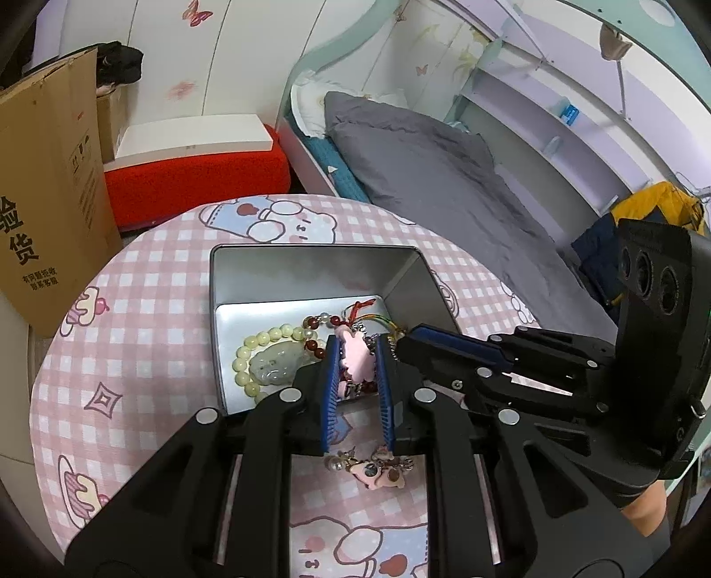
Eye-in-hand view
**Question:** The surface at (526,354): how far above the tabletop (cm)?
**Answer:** 10.1

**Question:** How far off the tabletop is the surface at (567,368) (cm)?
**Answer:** 11.5

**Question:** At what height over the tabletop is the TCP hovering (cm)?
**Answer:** 6.8

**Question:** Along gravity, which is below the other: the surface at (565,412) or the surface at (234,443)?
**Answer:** surface at (234,443)

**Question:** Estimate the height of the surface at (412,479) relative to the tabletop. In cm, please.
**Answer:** 0.0

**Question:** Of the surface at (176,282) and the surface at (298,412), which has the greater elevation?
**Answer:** surface at (298,412)

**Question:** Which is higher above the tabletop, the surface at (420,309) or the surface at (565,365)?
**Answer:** surface at (565,365)

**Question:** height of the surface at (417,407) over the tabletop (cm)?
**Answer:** 11.4

